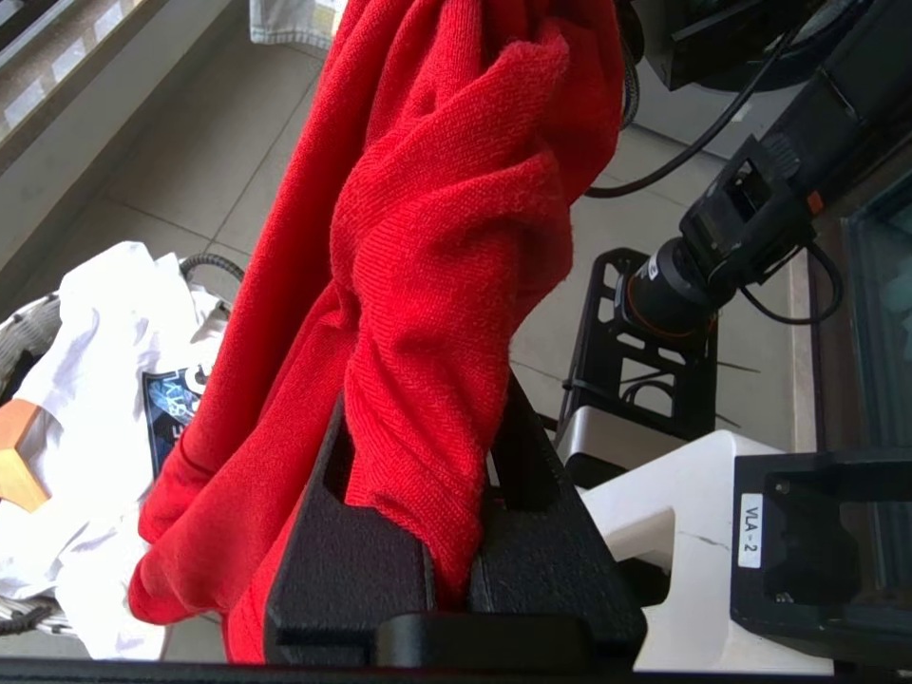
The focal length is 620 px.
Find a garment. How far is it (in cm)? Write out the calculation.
Position in the image: (144, 324)
Endpoints: (63, 610), (135, 243)
Span in the image = sqrt((135 - 63)^2 + (610 - 243)^2) = 374 px
Real span: about 39.6 cm
Distance from the camera = focal length * real span / span in the image = 620 * 39.6 / 374 = 65.6 cm
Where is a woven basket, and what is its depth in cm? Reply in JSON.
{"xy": [27, 333], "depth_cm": 69.4}
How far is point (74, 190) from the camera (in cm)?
110.8
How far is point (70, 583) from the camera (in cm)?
57.0
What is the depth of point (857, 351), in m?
1.201
